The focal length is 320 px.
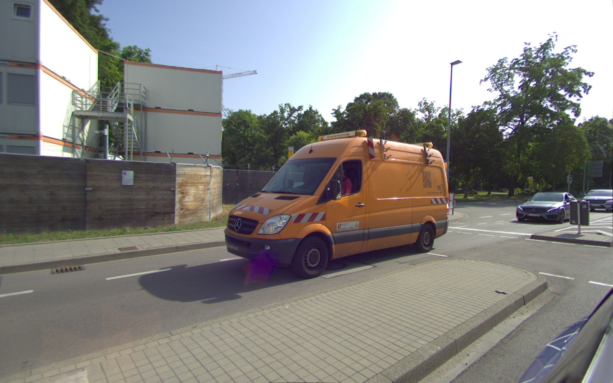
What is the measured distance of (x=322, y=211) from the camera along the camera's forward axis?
549cm

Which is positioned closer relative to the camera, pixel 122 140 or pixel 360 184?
pixel 360 184

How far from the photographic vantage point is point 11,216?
8106 mm

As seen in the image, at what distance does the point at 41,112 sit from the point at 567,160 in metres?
48.5

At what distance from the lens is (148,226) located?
10.2 meters

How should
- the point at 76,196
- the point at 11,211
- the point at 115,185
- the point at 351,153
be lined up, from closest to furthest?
the point at 351,153 < the point at 11,211 < the point at 76,196 < the point at 115,185

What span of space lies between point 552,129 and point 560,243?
139 feet

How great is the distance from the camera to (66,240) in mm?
7530

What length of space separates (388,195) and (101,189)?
8.19 metres

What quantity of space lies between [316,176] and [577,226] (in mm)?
11949

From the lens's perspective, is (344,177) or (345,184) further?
(344,177)

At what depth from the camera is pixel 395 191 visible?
6.82 meters

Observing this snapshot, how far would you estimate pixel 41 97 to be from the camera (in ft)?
43.0

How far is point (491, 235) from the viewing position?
10.3m

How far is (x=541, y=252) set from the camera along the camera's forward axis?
24.5 ft

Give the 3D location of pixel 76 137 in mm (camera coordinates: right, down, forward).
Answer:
(-11662, -2510, 16359)

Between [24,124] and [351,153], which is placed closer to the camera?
[351,153]

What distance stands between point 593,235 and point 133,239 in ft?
42.6

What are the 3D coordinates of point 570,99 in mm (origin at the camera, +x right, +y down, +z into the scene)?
(35382, -11248, 41791)

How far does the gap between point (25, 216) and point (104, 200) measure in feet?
5.92

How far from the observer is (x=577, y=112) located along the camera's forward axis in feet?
142

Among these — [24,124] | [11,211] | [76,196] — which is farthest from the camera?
[24,124]

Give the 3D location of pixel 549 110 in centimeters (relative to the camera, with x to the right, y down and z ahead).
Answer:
(3111, -932, 3982)
